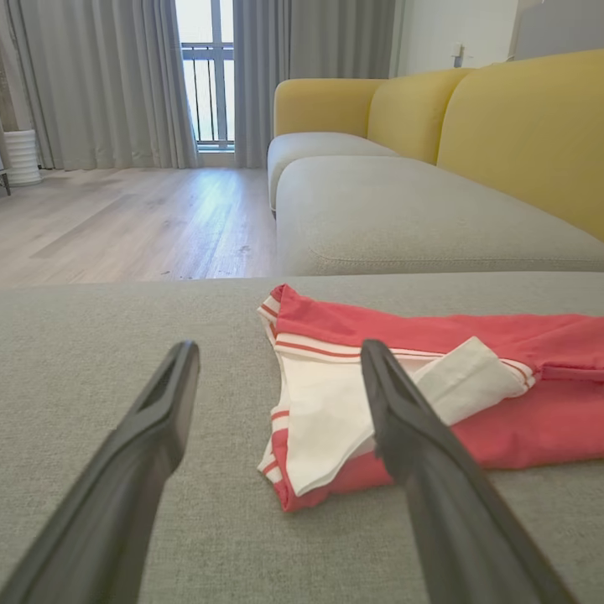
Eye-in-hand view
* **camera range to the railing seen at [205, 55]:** 3.338 m.
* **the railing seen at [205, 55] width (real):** 0.367 m.
